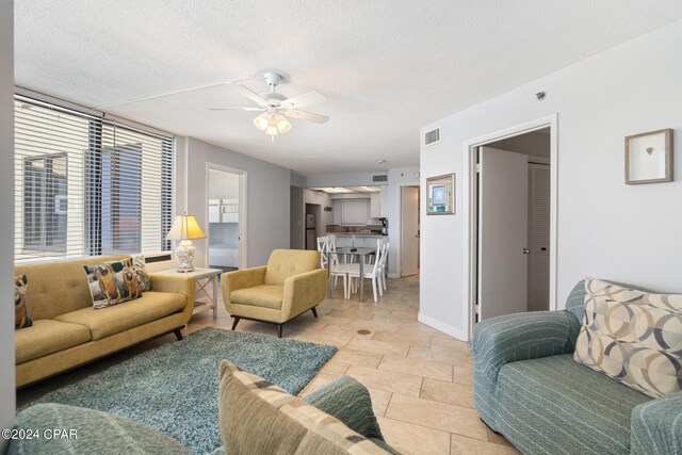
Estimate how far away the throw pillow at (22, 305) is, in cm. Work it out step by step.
Edges: (22, 274), (23, 328)
Physical size ≈ 39.3 cm
Apparent size = √((23 − 22)² + (328 − 274)²) = 54 px
Focal length ≈ 290 px
Distance = focal length × physical size ÷ apparent size = 290 × 39.3 ÷ 54 = 211.1 cm
